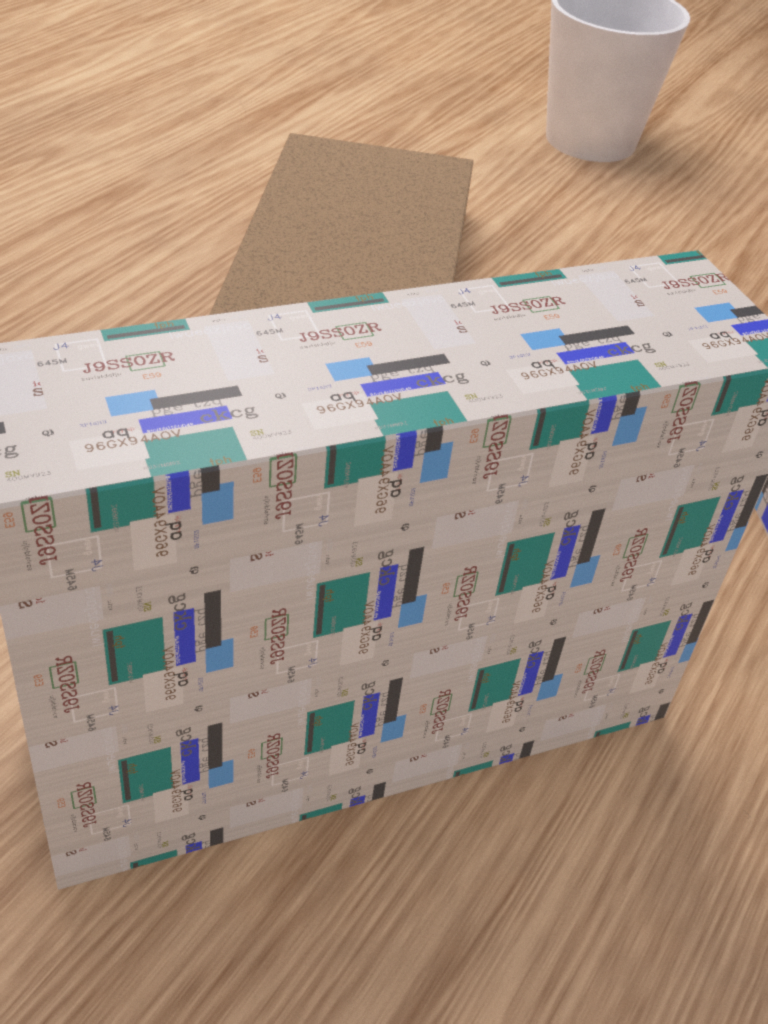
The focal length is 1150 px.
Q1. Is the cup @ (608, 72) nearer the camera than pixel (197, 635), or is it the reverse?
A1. pixel (197, 635)

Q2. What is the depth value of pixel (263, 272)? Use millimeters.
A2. about 528mm

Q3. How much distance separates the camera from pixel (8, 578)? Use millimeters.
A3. about 247mm

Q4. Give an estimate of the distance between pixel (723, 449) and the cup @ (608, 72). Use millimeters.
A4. about 434mm

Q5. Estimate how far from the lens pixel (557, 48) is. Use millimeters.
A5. about 682mm

